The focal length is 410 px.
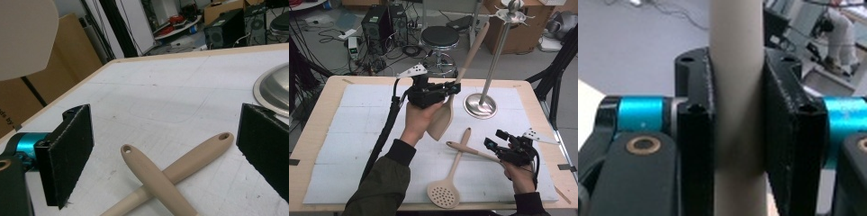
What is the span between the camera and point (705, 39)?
3.16m

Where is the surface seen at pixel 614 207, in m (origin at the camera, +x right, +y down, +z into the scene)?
(-0.015, 0.014, 0.057)

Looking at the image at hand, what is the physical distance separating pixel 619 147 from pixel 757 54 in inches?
1.38

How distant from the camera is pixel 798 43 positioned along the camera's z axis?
3.24 meters

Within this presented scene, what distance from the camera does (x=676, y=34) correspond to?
9.847 ft

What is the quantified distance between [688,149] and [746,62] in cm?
2.2

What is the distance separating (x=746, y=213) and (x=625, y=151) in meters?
0.04

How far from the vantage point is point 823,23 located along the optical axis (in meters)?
3.48

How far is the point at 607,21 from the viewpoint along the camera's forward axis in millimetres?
2668

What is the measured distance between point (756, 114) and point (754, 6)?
0.076ft

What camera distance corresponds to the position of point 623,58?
2296 mm

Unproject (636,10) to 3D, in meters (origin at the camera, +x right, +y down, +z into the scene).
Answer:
(-0.682, -0.776, 3.115)

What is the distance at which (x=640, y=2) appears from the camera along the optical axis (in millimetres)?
3349

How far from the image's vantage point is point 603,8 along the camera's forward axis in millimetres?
2881

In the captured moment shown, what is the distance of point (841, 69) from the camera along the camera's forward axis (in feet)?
11.81

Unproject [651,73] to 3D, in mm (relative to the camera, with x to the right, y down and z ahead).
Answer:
(-407, -199, 2289)

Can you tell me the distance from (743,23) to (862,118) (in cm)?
3.0

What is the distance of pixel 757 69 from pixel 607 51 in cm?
232.3
